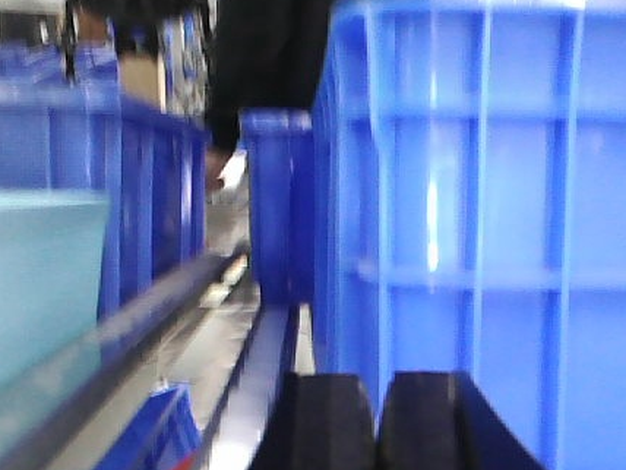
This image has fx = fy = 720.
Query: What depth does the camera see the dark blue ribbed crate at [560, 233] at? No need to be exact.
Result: The camera is 23 centimeters from the dark blue ribbed crate at [560, 233].
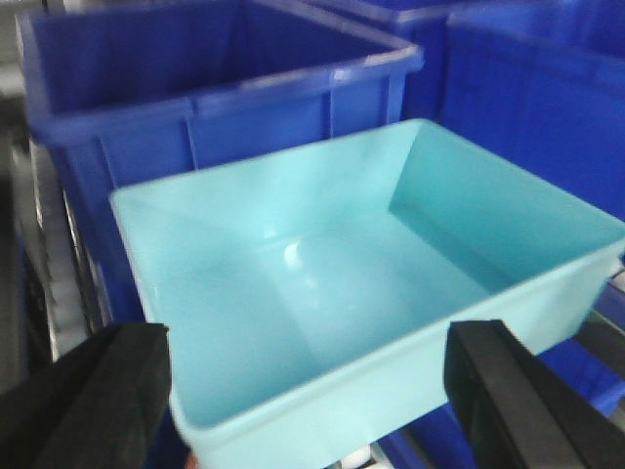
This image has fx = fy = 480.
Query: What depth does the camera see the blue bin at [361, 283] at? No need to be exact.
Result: The camera is 45 centimeters from the blue bin at [361, 283].
